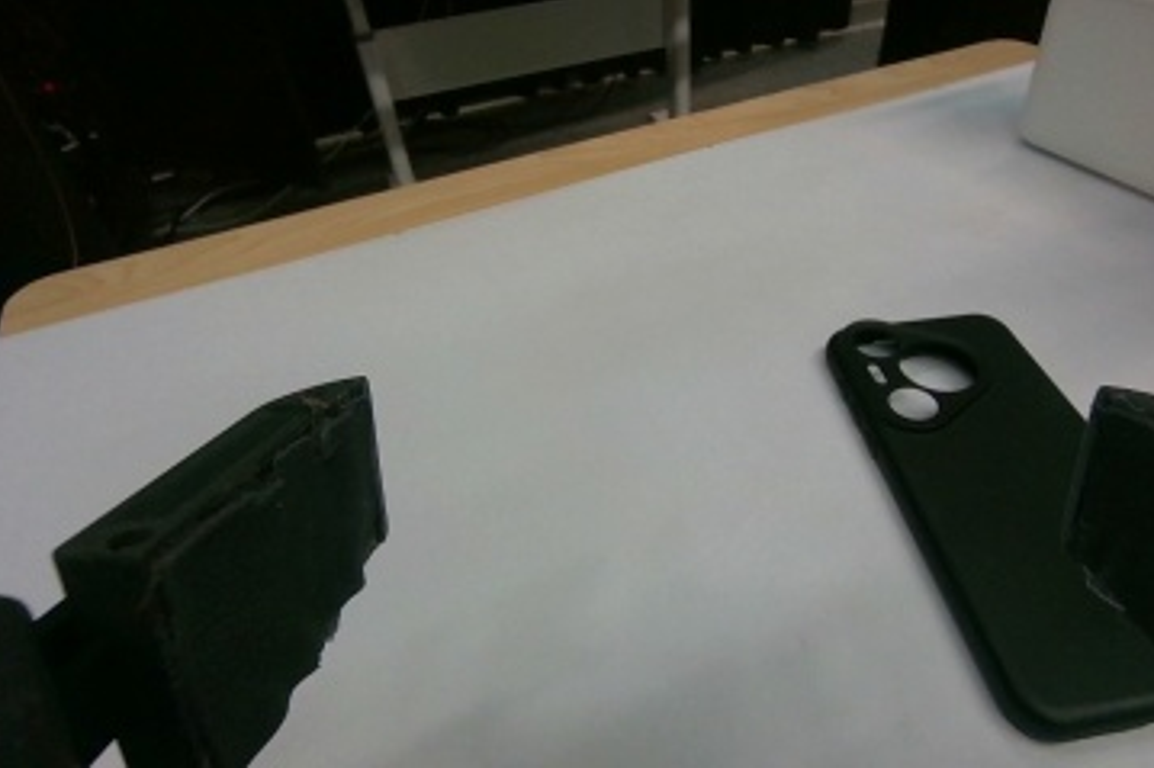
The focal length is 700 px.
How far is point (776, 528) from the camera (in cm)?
22.5
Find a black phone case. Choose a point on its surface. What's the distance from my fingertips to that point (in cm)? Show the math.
Where the fingertips would meet: pixel (723, 423), depth ≈ 11.2 cm
Black phone case: pixel (978, 461), depth ≈ 23.1 cm
Ahead = object depth - fingertip depth = 23.1 - 11.2 = 11.9 cm
Right of the fingertips ≈ 9.7 cm
Down from the fingertips ≈ 2.0 cm
Distance = √(ahead² + right² + down²) = √(11.9² + 9.7² + 2.0²) = 15.5 cm
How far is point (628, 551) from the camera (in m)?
0.22
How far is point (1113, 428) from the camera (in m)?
0.08
